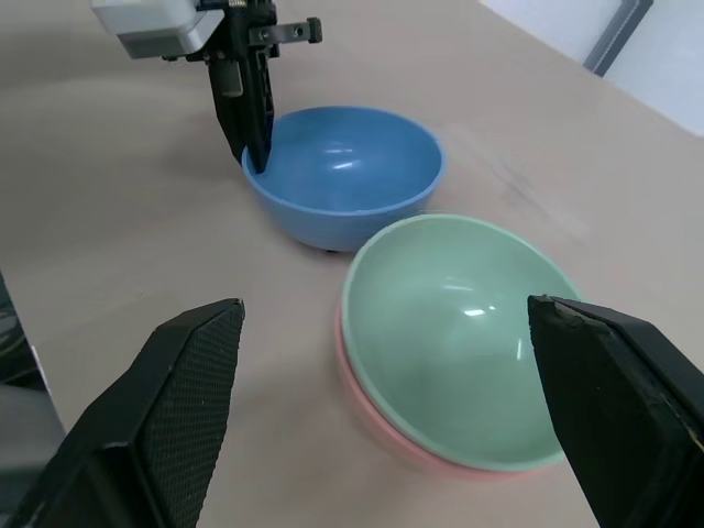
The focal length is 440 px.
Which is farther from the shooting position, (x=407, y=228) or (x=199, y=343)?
(x=407, y=228)

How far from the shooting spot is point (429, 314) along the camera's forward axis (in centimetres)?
27.1

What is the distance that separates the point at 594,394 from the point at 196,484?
6.8cm

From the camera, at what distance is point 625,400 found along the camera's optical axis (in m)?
0.065

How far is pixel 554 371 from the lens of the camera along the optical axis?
8.7cm

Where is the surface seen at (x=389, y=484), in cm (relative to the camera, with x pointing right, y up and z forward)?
(2.2, -10.9, 21.3)

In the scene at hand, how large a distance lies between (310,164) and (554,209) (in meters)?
0.224

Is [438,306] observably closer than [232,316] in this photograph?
No

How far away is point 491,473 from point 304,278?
0.515 feet

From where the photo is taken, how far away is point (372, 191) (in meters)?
0.336

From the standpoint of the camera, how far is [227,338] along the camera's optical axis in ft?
0.293

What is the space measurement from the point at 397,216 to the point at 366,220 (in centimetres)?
1.9

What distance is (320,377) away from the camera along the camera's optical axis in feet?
0.799

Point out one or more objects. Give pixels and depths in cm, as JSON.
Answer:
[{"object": "pink bowl", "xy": [380, 422], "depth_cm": 19.7}]

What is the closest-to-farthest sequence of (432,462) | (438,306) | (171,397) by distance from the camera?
(171,397) < (432,462) < (438,306)

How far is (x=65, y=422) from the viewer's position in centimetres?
21.3

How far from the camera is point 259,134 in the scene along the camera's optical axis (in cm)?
28.4

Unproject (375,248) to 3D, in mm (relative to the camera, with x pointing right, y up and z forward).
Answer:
(16, 8, 237)
